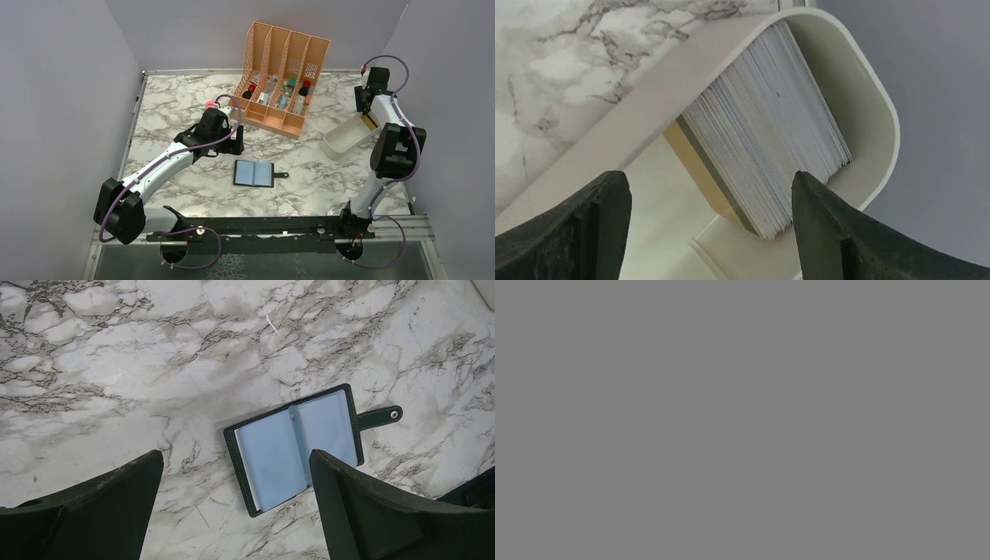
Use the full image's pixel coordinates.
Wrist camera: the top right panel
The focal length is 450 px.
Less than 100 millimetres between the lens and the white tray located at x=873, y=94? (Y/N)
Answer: N.
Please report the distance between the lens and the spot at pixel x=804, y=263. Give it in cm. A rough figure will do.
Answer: About 12 centimetres.
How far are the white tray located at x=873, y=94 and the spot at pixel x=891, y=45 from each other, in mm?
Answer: About 70 millimetres.
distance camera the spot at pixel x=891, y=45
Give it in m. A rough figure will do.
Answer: About 0.26 metres.
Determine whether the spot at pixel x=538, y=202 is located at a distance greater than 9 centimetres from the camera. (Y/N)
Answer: Y.
